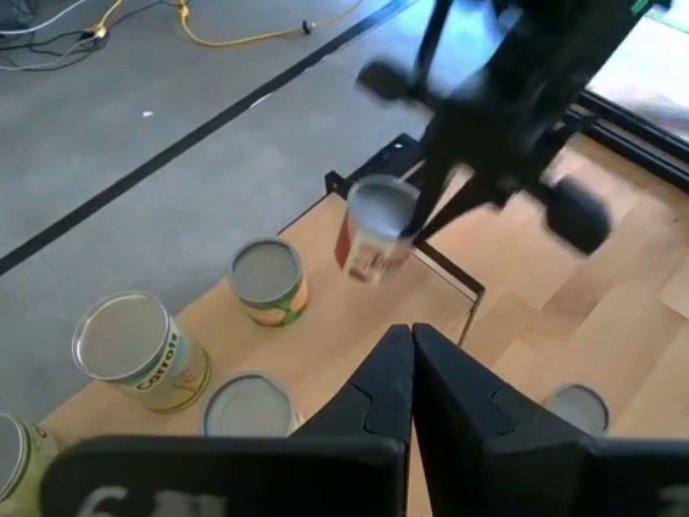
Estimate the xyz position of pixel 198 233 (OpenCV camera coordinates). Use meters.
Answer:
(-0.541, -0.093, 1.752)

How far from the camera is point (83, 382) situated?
1.468 metres

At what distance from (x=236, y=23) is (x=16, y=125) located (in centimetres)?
114.5

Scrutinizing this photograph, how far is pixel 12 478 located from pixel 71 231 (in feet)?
5.653

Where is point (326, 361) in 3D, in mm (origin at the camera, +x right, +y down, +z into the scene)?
(-16, 93, 421)

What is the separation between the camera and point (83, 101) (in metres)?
2.190

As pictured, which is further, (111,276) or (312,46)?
(312,46)

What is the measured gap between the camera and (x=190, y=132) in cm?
203.7

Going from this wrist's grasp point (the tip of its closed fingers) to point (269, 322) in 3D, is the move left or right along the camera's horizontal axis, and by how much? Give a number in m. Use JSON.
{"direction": "left", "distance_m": 0.084}

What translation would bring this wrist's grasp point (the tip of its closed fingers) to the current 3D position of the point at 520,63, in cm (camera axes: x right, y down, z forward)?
(8.6, -13.2, 15.3)

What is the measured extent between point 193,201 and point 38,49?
1.411 meters

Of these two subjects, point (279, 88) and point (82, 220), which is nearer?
point (82, 220)

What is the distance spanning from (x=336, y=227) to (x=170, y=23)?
2.487 m

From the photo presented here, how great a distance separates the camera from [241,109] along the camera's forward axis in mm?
2096

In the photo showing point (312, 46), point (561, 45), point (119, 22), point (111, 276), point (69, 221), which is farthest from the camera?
point (119, 22)

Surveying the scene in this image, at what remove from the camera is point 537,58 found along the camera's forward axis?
10.07 inches

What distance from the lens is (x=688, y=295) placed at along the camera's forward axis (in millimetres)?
585

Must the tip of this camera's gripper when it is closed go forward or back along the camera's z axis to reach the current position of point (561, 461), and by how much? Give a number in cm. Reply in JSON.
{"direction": "back", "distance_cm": 7.0}

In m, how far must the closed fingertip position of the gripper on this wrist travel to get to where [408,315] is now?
0.335

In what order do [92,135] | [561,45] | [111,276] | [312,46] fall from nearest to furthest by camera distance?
1. [561,45]
2. [111,276]
3. [92,135]
4. [312,46]

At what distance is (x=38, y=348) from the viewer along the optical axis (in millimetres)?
1546

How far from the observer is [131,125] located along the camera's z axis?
2084mm

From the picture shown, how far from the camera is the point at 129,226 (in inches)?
70.44

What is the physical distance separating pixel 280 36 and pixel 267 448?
2.610m

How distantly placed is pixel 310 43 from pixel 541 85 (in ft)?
7.531

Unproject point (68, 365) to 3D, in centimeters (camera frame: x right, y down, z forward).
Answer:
(-88.3, 34.3, 150.6)

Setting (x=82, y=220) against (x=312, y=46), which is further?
(x=312, y=46)
